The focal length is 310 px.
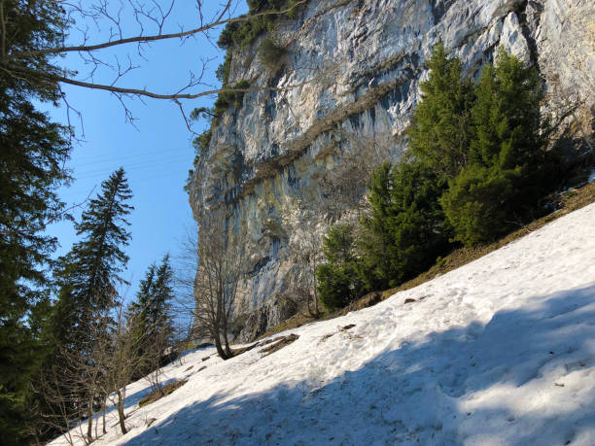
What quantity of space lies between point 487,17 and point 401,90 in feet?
20.2

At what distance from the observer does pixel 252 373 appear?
21.5 feet

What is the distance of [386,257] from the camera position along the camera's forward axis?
38.8ft

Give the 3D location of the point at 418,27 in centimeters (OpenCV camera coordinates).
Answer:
(837, -1351, 2133)

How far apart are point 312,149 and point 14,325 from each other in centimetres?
2488

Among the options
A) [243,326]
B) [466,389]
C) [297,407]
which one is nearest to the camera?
[466,389]

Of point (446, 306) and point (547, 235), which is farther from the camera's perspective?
point (547, 235)

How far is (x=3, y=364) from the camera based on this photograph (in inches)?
186

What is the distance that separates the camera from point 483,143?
10172mm

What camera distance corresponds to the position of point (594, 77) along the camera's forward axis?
11.2m

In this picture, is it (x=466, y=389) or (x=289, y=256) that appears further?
(x=289, y=256)

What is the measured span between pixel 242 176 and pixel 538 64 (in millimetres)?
25692

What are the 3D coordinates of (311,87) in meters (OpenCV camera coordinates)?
(1.21, -11.61, 26.52)

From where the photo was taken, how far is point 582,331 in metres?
2.74

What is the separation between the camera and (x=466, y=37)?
18.6m

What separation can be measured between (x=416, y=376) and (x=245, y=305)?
2529cm

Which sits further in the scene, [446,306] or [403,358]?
[446,306]

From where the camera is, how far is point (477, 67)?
17875mm

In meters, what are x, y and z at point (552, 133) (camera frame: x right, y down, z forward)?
(9.70, -3.40, 11.73)

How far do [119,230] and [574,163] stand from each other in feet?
71.0

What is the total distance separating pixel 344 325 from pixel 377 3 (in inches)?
1034

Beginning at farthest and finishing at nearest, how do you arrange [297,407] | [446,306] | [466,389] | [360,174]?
[360,174], [446,306], [297,407], [466,389]

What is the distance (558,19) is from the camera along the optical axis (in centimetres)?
1360
